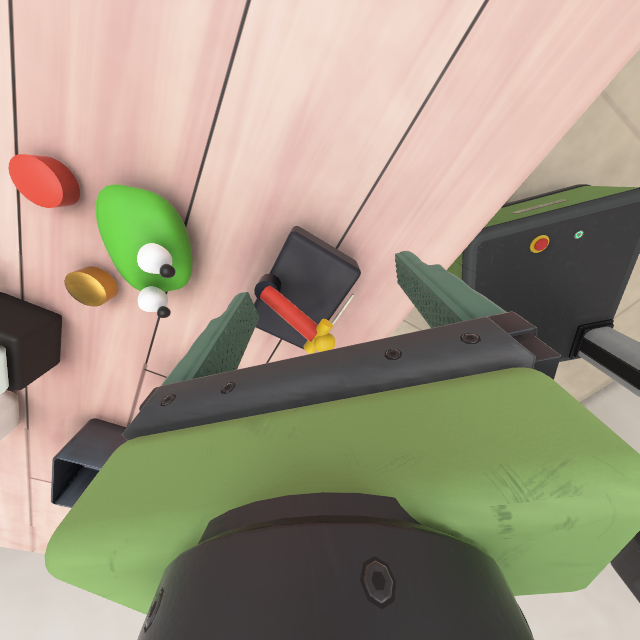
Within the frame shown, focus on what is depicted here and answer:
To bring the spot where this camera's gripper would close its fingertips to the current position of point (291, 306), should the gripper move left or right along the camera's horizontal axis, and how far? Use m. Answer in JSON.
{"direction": "left", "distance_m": 0.024}

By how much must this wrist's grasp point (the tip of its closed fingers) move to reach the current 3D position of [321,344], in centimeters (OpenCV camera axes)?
(-0.1, 4.2, -0.7)

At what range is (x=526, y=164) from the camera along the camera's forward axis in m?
0.197

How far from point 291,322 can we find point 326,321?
2.7 centimetres

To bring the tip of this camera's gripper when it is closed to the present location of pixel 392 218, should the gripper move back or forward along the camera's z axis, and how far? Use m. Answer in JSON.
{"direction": "forward", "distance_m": 0.034}

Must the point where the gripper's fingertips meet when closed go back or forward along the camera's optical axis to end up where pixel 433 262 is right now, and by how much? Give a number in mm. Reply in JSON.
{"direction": "forward", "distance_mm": 54}

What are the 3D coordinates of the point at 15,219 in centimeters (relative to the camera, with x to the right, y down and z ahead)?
(-27.3, -9.0, 21.8)

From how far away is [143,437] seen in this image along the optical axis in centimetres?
6.6

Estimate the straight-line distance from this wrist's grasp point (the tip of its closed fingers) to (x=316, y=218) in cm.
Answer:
7.5

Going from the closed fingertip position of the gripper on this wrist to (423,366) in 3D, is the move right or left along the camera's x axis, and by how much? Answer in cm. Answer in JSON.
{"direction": "right", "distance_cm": 2.4}

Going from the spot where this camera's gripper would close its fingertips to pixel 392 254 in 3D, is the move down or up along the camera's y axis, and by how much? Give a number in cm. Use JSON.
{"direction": "up", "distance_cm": 3.9}

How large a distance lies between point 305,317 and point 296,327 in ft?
0.034

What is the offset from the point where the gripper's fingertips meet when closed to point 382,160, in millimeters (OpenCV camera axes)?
(49, -104, 12)

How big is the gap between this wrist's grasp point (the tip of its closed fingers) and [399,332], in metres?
1.028

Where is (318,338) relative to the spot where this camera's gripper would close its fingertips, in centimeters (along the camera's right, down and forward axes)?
(-0.3, 3.8, -0.6)

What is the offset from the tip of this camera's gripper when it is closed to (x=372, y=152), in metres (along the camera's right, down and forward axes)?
(0.040, -0.109, 0.009)

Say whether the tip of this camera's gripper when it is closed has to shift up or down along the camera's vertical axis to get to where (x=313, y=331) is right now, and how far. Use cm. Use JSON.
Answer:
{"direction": "down", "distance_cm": 3.3}

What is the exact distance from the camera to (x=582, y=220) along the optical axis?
639 millimetres

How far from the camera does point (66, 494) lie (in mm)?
373

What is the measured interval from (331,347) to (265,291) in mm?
68
